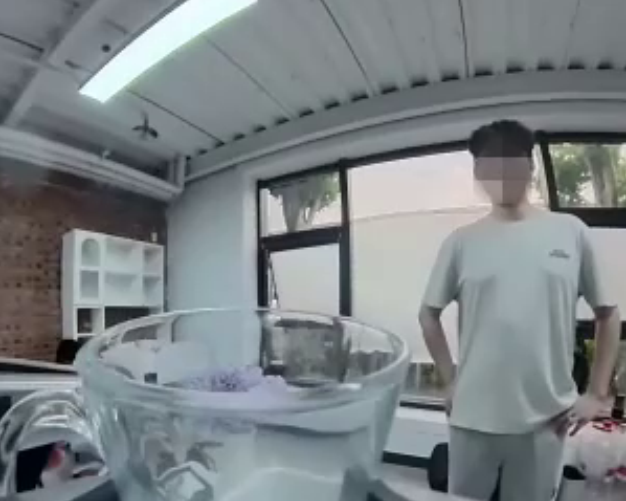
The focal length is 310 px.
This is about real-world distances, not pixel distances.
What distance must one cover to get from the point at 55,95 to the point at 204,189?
5.689 feet

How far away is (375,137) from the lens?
2694mm

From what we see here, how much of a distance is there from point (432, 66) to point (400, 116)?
448 millimetres

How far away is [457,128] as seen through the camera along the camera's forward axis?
2515 mm

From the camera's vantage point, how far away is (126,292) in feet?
8.914

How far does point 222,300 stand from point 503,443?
8.848 feet

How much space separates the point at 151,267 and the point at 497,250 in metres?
3.021

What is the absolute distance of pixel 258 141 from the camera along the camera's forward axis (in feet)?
9.992

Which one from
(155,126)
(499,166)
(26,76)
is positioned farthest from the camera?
(155,126)

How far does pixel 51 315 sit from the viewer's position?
2.140 m

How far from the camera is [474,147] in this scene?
1.008 m

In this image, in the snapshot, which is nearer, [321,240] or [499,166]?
[499,166]

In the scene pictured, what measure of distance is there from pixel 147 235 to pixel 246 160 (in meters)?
1.356

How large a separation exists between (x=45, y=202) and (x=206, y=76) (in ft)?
5.781

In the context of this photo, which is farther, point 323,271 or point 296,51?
point 323,271

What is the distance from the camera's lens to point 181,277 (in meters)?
3.300

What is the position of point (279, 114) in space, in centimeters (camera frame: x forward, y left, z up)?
(283.6, 26.7, 122.3)

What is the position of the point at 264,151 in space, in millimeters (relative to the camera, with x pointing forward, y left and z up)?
(3031, 434, 944)

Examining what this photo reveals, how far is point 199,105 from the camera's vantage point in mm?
2563

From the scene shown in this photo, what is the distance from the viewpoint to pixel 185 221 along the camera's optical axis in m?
3.418

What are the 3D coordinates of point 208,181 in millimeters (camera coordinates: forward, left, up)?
(3384, 1112, 786)

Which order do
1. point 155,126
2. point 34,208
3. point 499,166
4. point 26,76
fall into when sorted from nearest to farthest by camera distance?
1. point 499,166
2. point 26,76
3. point 34,208
4. point 155,126

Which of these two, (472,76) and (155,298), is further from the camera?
(155,298)
